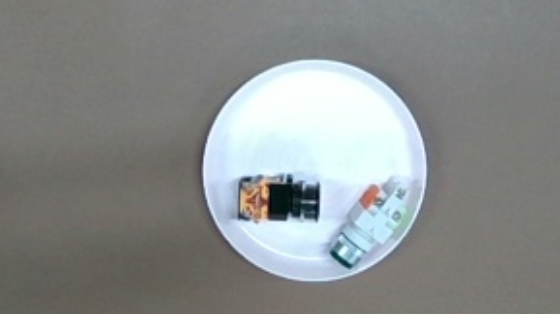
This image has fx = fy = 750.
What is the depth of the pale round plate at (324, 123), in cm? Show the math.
Actual size ~ 18.3 cm
Opposite edges: (204, 170), (425, 170)
Size in the image = 425 - 204 = 221 px
Depth = focal length * actual size / size in the image = 750 * 18.3 / 221 = 62.1 cm
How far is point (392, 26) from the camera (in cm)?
62.9
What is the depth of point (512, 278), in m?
0.64
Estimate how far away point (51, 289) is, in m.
0.65
